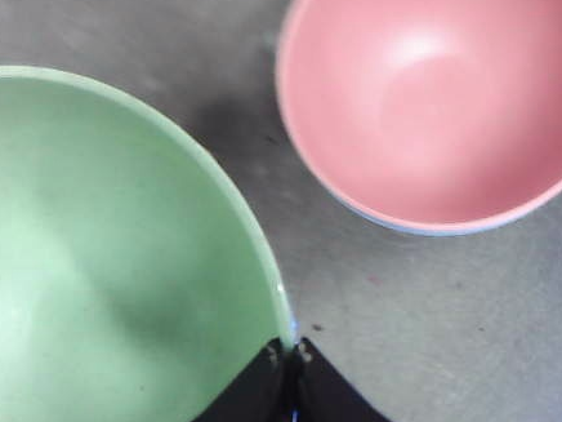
Operator: distance camera the green bowl at (48, 302)
(Unit: metres) Roughly is fine.
Robot: 0.19 m
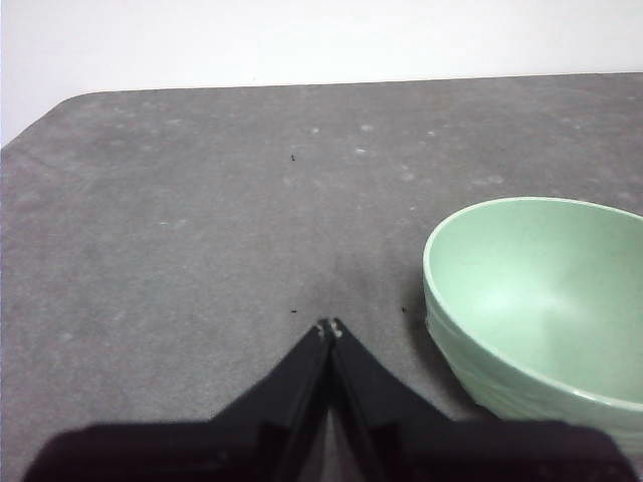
Operator: distance camera pixel (597, 240)
(Unit: metres) Roughly is fine.
Robot: 0.27 m
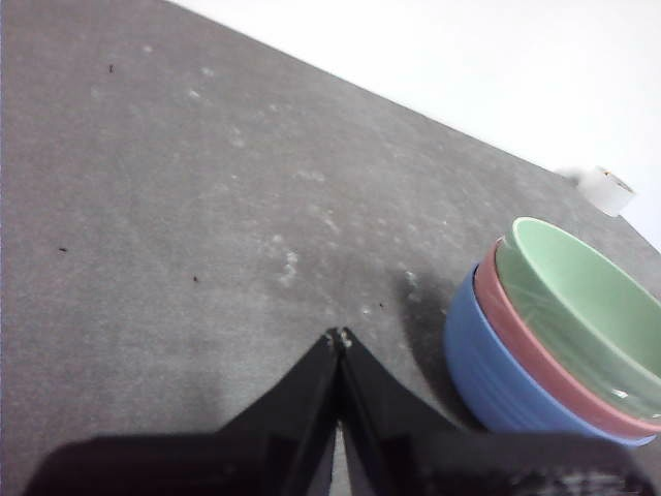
Operator: distance camera pixel (625, 118)
(Unit: metres) Roughly is fine.
Robot: 1.04 m
